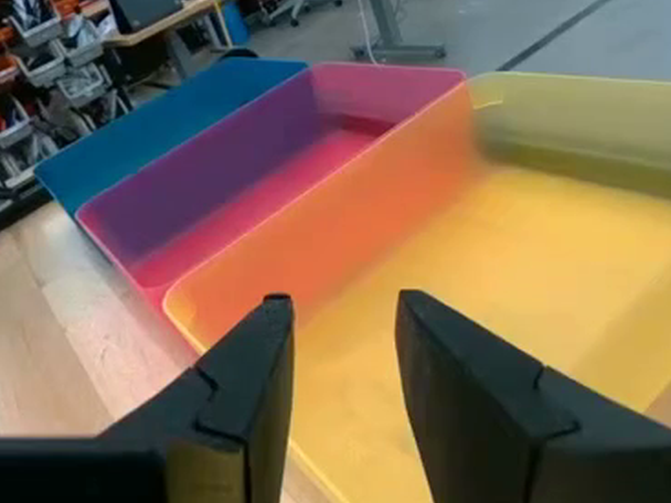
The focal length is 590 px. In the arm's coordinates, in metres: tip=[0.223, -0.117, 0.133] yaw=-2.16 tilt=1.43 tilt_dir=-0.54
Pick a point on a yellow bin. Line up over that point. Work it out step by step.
Yellow bin: at (578, 202)
Where the gripper would land: below the image
Offset right in the image ≈ 0.117 m
Offset up in the image ≈ 0.213 m
Image right, in the arm's axes = (cos(yaw), sin(yaw)) = (cos(-2.16), sin(-2.16)) = (-0.556, -0.831)
Image up, in the arm's axes = (-sin(yaw), cos(yaw)) = (0.831, -0.556)
Move = offset right × image right + offset up × image up = 0.117 × (-0.556, -0.831) + 0.213 × (0.831, -0.556) = (0.112, -0.216) m
New position = tip + move = (0.223, -0.117) + (0.112, -0.216) = (0.335, -0.333) m
Distance to move = √(0.112² + (-0.216)²) = 0.243 m
Lined up to begin with (within 0.02 m)? 0.243 ≥ 0.02, so no
